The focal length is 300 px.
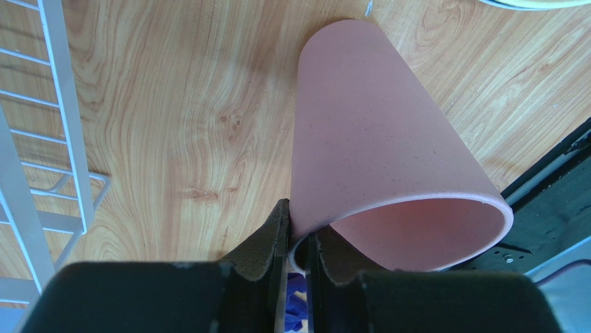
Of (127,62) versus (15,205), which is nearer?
(15,205)

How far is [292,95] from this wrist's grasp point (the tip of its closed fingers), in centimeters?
10.0

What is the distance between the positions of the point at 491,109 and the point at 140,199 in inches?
12.52

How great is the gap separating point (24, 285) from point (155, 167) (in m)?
0.12

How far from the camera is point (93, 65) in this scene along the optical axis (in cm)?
19.6

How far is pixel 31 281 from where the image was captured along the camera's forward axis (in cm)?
19.2

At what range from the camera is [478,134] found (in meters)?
0.25

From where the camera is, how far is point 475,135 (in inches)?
9.88

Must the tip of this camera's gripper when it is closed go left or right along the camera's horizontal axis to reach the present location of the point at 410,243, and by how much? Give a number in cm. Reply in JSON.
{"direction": "right", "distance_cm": 5.6}

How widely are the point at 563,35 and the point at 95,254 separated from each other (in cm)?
47.9

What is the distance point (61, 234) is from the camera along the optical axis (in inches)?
12.59

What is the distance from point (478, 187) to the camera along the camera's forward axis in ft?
0.31

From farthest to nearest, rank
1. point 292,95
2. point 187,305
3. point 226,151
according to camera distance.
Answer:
point 226,151, point 292,95, point 187,305

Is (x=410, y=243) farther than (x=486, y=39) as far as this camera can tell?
No

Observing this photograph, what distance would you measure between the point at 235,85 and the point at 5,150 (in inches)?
5.04

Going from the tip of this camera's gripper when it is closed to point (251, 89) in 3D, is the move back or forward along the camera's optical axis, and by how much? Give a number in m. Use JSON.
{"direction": "forward", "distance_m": 0.064}

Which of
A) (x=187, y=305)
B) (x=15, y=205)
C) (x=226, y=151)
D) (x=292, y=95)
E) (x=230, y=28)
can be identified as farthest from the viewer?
(x=226, y=151)

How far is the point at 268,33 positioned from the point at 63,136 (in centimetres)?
18.2

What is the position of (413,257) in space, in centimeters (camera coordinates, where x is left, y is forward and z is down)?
(-5.5, 14.6, 4.3)

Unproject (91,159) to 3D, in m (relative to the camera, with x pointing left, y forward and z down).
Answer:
(0.176, 0.251, -0.008)

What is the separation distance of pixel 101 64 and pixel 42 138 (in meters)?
0.09

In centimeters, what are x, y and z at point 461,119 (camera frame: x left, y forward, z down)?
(-13.0, 23.9, -4.0)

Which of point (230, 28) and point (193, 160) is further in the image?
point (193, 160)

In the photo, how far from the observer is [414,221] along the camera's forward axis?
0.15 meters

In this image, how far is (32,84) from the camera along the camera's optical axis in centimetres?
20.2

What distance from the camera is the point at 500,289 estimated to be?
0.03m

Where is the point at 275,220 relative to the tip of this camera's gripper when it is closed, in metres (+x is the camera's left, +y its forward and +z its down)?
(0.008, -0.040, 0.000)
